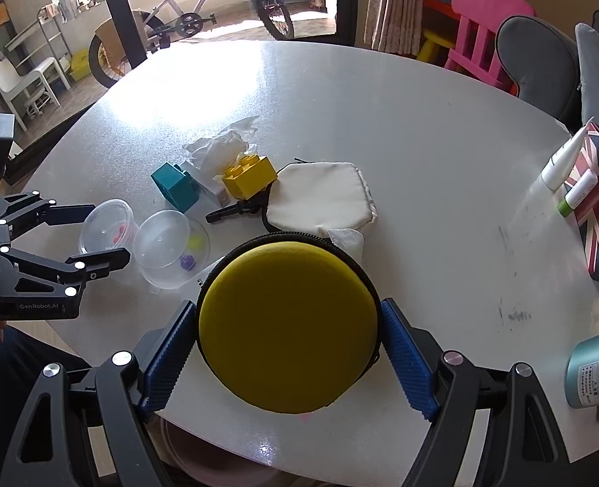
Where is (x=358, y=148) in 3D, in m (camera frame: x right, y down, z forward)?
(0.057, -0.090, 0.243)

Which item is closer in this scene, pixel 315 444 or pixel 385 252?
pixel 315 444

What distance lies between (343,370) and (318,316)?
0.025 meters

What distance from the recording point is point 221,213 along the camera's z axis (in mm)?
204

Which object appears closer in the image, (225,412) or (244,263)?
(244,263)

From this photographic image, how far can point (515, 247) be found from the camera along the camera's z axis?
187 mm

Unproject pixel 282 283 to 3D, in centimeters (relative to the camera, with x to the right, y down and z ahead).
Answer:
(-0.6, 1.5, 9.8)

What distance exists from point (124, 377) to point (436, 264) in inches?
7.84

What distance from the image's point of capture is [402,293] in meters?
0.176

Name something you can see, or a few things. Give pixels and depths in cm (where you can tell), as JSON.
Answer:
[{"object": "round yellow zip case", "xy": [286, 327], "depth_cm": 9.7}, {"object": "pink bin", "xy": [220, 473]}]

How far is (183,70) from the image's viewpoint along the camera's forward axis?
359 mm

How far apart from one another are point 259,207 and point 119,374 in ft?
0.506

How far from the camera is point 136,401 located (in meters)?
0.057

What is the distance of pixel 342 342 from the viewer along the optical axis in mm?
97

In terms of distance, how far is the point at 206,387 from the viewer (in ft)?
0.492

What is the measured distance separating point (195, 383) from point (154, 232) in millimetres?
118

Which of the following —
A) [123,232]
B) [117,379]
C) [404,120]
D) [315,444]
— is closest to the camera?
[117,379]

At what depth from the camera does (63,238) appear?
0.682ft
